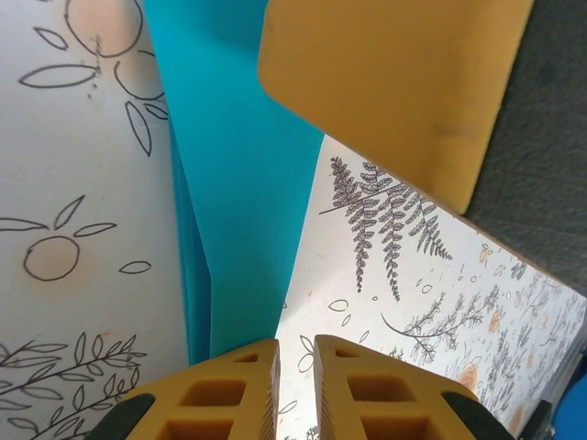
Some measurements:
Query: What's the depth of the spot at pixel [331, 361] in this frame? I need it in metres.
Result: Depth: 0.075 m.
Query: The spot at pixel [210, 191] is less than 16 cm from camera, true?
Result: yes
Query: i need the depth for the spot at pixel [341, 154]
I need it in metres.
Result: It's about 0.106 m away.
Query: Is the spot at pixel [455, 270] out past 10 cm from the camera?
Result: yes
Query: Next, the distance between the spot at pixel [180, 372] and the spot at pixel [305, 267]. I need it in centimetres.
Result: That's roughly 4.6 cm.
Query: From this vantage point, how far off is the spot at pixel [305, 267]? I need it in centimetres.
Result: Roughly 10.6 cm from the viewpoint.
